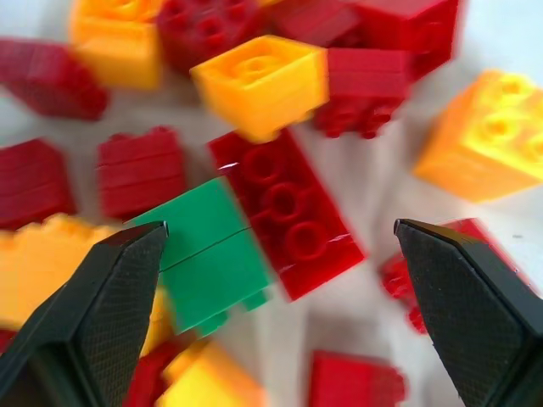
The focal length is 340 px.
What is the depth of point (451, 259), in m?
0.074
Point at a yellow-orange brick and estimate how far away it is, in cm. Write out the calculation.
Pixel: (484, 153)
Opposite edges: (467, 198), (524, 78)
Size in pixels = √((524 − 467)² + (198 − 78)²) = 133 px
Real size ≈ 4.4 cm
Distance = focal length × real size ÷ size in pixels = 340 × 4.4 ÷ 133 = 11.2 cm
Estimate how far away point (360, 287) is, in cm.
12.0
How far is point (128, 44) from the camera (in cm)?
11.9
